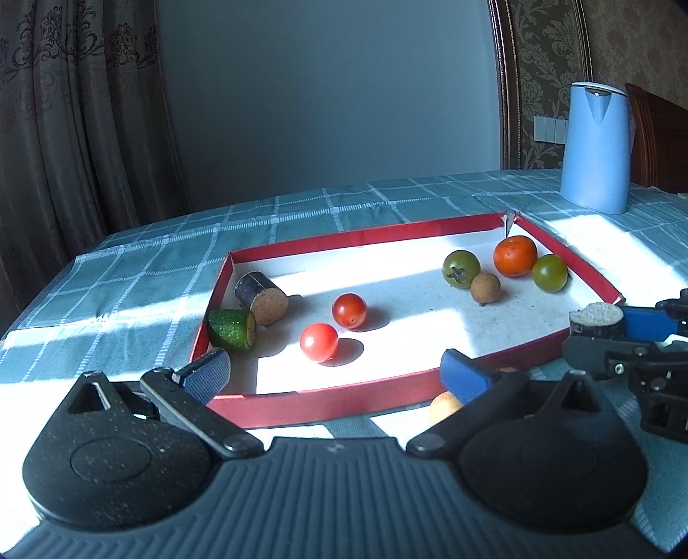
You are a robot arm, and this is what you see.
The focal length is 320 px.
Which has more distance from the camera: the red cherry tomato at 318,338 or the light blue kettle at 596,167?
Answer:
The light blue kettle
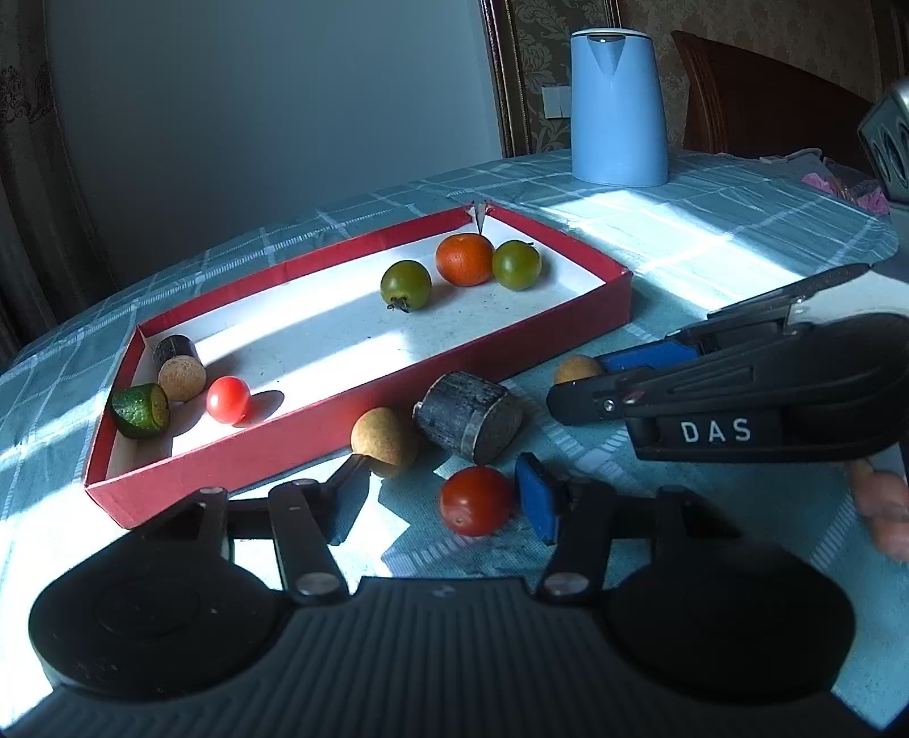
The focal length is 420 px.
Which has more distance from the camera: the orange fruit at 465,255 or the tan round fruit at 575,367?
Answer:
The orange fruit
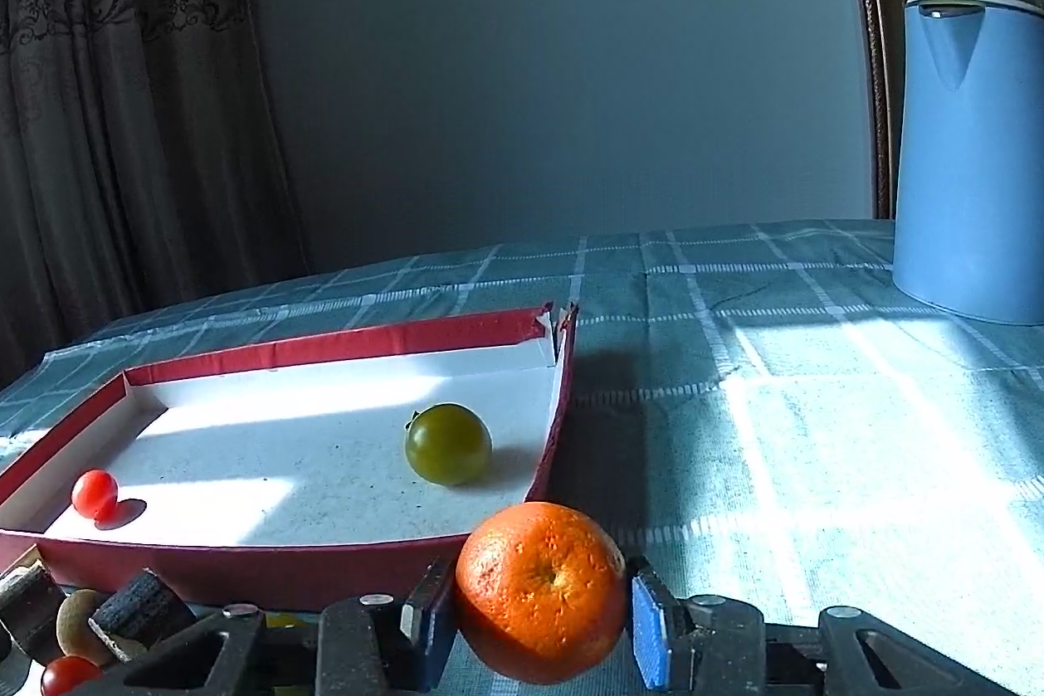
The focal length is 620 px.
Which has more distance from the camera: the blue kettle at 983,219 or the green tomato at 448,443?
Answer:
The blue kettle
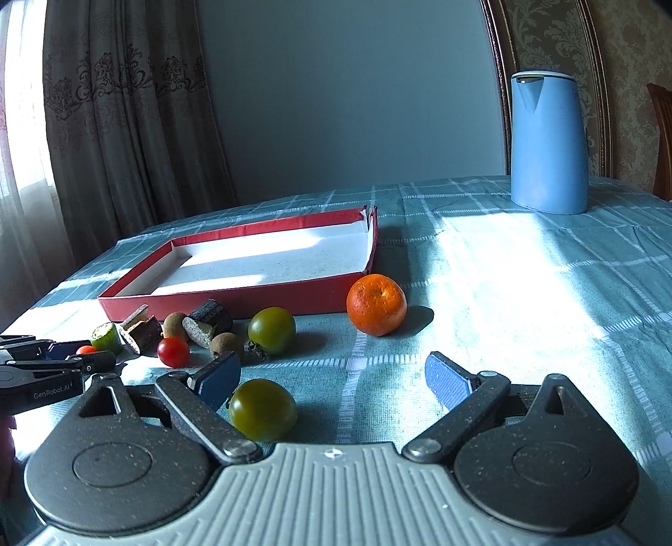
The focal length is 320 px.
Which has more distance from the camera: the green tomato at 271,329 or the blue kettle at 549,148?
Answer:
The blue kettle
